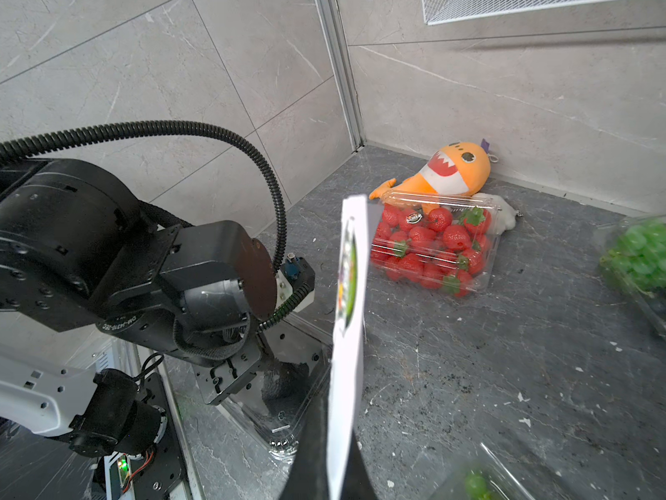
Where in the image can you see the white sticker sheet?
(349, 303)

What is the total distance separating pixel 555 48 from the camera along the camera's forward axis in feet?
1.358

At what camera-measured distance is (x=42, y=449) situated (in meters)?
0.493

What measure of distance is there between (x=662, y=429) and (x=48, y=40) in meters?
0.913

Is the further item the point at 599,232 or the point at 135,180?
the point at 135,180

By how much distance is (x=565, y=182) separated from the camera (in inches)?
20.08

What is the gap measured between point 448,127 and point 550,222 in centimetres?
28.4

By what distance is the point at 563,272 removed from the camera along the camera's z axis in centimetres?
40.9

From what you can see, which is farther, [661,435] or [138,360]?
[138,360]

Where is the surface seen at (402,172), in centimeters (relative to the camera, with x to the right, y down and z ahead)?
(17.0, -17.8, 68.8)

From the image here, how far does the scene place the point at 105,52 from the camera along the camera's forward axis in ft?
1.545

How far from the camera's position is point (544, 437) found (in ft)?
0.999

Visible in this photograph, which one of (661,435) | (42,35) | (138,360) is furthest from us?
(138,360)

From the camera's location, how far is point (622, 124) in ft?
1.337

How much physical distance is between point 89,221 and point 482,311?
44.7cm

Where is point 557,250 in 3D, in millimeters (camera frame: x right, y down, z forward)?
(349, 1, 433)

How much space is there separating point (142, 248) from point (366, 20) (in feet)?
2.258

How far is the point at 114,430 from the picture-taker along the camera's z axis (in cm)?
36.1
